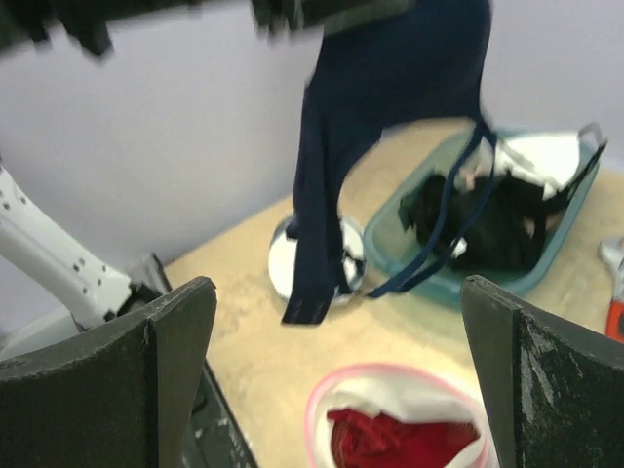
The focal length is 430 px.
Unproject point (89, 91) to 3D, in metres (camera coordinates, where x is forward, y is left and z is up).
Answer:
(0.685, 0.346, 0.222)

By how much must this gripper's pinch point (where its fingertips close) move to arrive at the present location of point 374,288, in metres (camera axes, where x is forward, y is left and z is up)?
(0.481, -0.086, -0.063)

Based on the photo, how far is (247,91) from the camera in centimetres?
80.9

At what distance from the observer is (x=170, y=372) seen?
112 millimetres

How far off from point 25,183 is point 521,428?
2.594ft

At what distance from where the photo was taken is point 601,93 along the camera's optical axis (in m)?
0.656

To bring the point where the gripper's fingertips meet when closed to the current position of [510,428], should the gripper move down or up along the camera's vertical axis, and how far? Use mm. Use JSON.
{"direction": "down", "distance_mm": 32}

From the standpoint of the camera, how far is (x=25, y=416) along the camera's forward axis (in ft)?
0.207

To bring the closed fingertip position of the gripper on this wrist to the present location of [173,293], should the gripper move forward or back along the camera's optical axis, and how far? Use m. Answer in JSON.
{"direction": "back", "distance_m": 0.023}

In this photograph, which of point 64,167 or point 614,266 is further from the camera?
point 64,167

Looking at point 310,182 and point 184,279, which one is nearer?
point 310,182

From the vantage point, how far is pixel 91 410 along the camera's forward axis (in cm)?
7.8

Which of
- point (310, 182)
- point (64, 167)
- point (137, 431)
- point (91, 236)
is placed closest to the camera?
point (137, 431)

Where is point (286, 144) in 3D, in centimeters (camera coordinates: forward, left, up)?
(89.5, 5.2, 18.6)

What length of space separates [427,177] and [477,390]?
14.75 inches

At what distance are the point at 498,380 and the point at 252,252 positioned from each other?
2.270 ft

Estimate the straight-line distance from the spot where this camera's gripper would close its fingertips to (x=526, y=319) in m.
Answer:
0.067

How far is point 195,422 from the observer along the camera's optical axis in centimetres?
54.4

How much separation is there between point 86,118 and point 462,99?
24.21 inches

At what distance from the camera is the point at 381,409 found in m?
0.434

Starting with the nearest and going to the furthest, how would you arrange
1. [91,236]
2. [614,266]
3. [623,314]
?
[623,314]
[614,266]
[91,236]

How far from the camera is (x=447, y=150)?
28.47 inches

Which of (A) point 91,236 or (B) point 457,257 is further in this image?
(A) point 91,236

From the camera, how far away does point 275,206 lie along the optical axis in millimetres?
877

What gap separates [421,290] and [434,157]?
0.939 ft

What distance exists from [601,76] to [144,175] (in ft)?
2.585

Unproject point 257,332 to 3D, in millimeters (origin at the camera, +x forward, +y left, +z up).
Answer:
(633, 79, -147)
